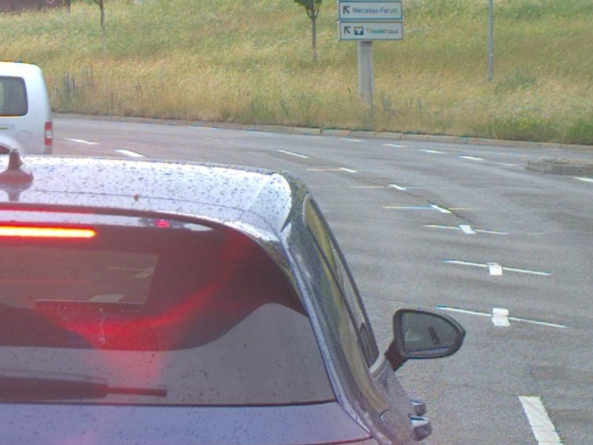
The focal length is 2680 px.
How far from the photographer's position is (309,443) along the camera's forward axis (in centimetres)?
470

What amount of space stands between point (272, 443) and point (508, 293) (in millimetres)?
18317

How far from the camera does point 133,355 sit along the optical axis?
15.9ft

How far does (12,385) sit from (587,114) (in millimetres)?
56528

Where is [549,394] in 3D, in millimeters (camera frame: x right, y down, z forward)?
(1482, 1000, 15876)

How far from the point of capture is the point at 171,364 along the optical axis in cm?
481

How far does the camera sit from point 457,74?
258 ft

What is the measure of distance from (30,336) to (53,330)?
6 cm

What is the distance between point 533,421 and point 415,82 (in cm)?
5584

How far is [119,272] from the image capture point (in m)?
4.96

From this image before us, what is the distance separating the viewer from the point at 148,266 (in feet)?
16.4

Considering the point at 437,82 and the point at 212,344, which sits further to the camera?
the point at 437,82

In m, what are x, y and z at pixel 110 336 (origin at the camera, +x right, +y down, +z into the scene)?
(-0.34, 0.21, 4.92)

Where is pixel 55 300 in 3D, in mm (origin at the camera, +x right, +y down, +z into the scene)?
(-442, 142, 4912)

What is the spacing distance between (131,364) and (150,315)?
0.17 meters

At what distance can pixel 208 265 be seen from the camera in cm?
500

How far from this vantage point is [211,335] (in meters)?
4.89

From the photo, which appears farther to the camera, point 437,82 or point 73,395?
point 437,82

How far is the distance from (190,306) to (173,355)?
15 cm

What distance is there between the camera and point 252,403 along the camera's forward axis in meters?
4.80
